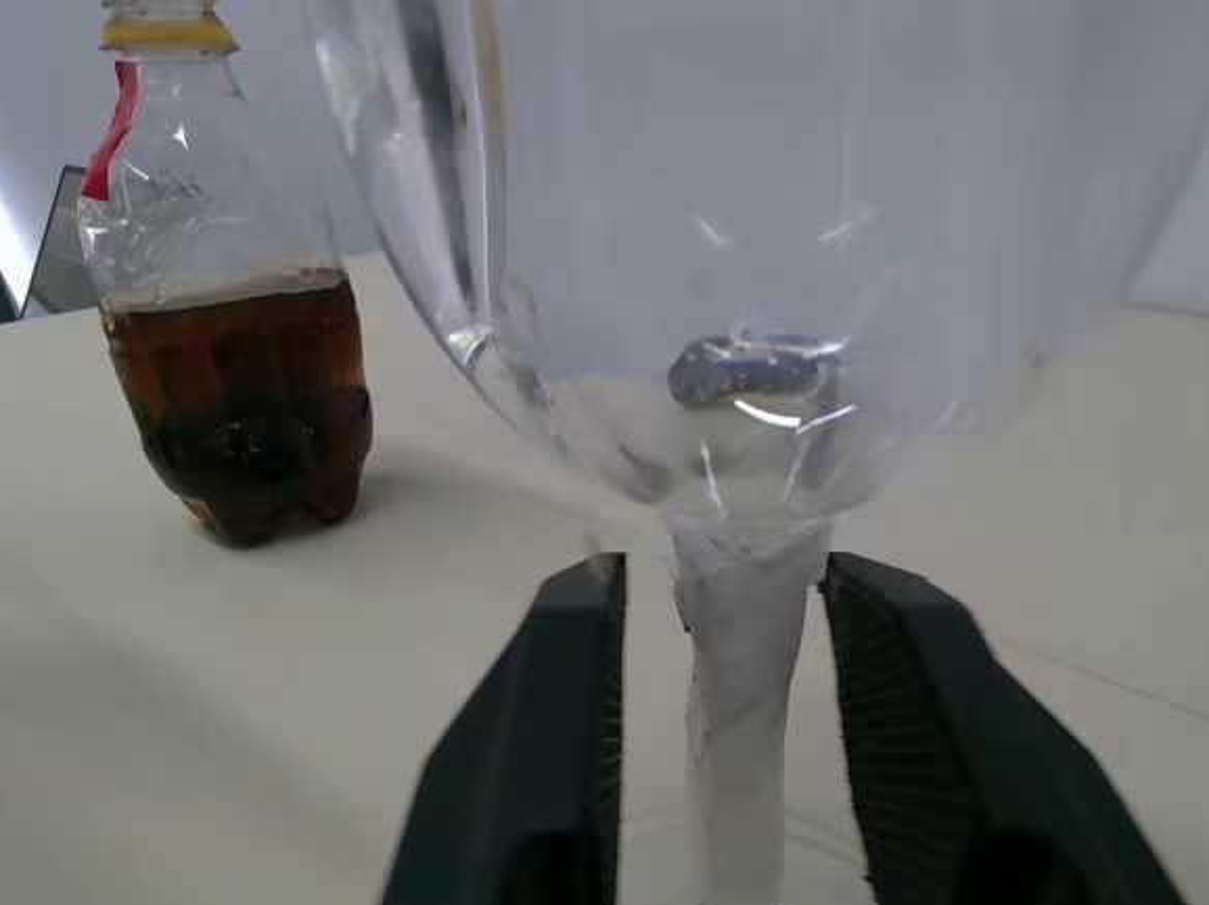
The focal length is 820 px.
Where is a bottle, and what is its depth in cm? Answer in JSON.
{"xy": [224, 293], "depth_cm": 25.9}
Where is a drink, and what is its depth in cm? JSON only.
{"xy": [243, 387], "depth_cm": 26.7}
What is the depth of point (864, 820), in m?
0.080
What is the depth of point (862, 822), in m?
0.080
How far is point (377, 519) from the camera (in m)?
0.303
